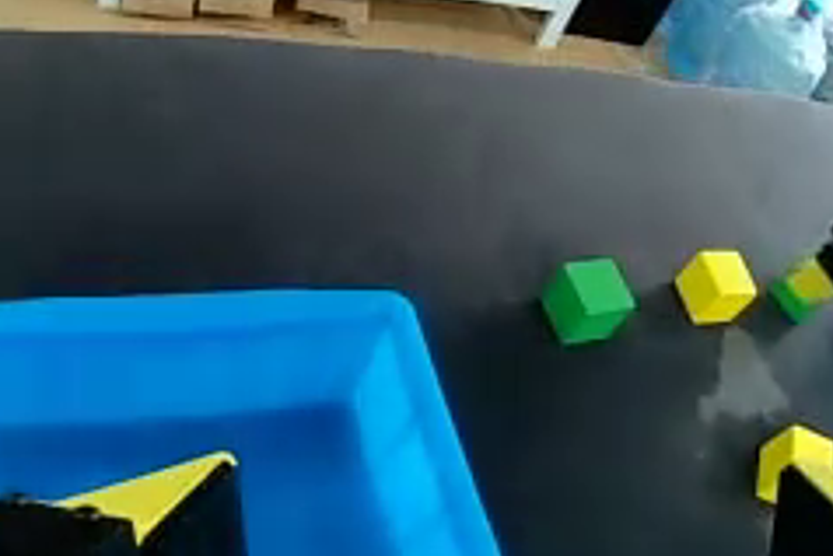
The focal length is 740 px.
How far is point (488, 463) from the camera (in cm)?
30.1
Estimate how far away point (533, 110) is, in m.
0.475
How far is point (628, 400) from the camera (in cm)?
35.1
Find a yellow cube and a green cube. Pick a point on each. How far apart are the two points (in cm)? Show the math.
Yellow cube: pixel (719, 288), depth ≈ 39.0 cm
Green cube: pixel (586, 305), depth ≈ 34.4 cm
Offset in the image plane ≈ 7.9 cm
Depth offset = 39.0 − 34.4 = 4.6 cm
Distance = √(offset in the image plane² + depth offset²) = √(7.9² + 4.6²) = 9.1 cm
